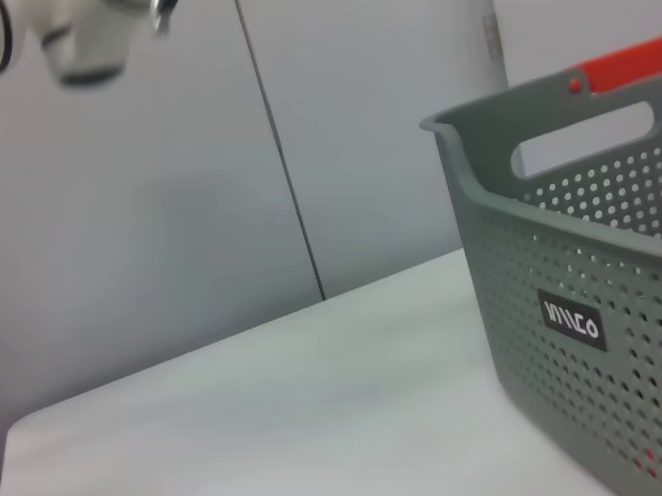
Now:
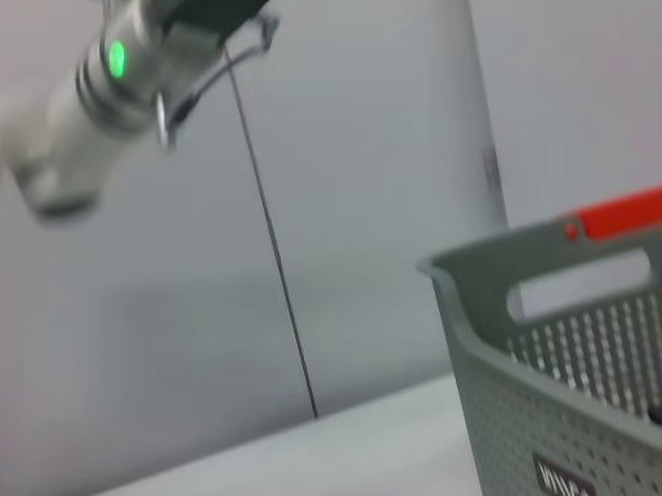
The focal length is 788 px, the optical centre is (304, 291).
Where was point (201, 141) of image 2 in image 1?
[194, 22]
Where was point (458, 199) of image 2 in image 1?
[459, 71]
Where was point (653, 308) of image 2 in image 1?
[657, 160]
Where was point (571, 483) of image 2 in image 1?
[576, 313]
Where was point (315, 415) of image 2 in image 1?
[323, 298]
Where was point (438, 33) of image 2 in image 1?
out of view
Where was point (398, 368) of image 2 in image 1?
[404, 248]
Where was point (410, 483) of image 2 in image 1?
[419, 349]
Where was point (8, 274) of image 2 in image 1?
[10, 169]
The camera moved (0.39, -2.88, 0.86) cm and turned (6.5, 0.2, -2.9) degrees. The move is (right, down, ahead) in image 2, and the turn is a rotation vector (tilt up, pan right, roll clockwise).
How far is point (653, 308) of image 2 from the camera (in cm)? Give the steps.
Same point in image 1: (657, 160)
Lens distortion: small
With the camera's turn undone = (657, 160) rotated by (-6.5, -0.2, 2.9) degrees = (654, 268)
Disparity in y = 268 − 308 = -40 px
Pixels from centre = 268 − 291 = -23 px
Depth = (focal length × move down − pixels from centre × move ahead) ÷ disparity = (788 × (-2.88) − (-23) × 0.86) ÷ (-40) = (-2269.44 − (-19.78)) ÷ (-40) = -2249.66 ÷ (-40) = 56.2 cm
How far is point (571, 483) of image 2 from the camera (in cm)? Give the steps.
Same point in image 1: (576, 313)
Lens distortion: small
With the camera's turn undone = (576, 313) rotated by (-6.5, -0.2, 2.9) degrees = (572, 417)
Disparity in y = 417 − 483 = -66 px
Pixels from centre = 417 − 291 = 126 px
Depth = (focal length × move down − pixels from centre × move ahead) ÷ disparity = (788 × (-2.88) − 126 × 0.86) ÷ (-66) = (-2269.44 − 108.36) ÷ (-66) = -2377.8 ÷ (-66) = 36.0 cm
